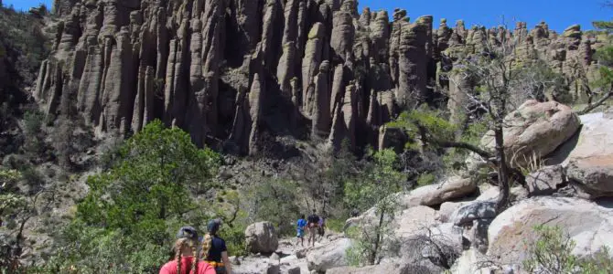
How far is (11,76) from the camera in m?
55.0

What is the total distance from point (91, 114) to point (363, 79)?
29.1 metres

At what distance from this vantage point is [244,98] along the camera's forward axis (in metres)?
51.8

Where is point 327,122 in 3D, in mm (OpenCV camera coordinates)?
(2119, -1460, 52719)

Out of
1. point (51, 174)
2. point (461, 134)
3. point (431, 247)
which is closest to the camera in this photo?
point (431, 247)

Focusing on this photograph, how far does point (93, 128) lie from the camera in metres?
49.3

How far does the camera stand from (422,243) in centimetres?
970

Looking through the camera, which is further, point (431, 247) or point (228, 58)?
point (228, 58)

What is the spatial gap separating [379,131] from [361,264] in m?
42.3

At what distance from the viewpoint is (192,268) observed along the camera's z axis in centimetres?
441

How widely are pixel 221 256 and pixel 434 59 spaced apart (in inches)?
2505

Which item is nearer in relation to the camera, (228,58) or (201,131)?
(201,131)

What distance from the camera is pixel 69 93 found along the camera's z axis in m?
51.3

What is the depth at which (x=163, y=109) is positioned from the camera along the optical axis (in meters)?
49.9

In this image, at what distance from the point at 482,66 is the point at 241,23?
5090cm

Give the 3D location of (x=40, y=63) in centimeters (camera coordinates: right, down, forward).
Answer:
(-3014, -835, 5806)

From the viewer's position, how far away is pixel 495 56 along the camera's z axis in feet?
35.2

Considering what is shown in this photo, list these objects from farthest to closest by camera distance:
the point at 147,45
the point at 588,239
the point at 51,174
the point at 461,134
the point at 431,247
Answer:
the point at 147,45, the point at 51,174, the point at 461,134, the point at 431,247, the point at 588,239

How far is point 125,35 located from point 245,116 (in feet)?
47.1

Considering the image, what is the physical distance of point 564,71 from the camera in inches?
2515

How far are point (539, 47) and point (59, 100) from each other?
66102mm

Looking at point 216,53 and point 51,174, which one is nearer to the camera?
point 51,174

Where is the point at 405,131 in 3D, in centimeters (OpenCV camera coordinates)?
(231, -14, 1192)
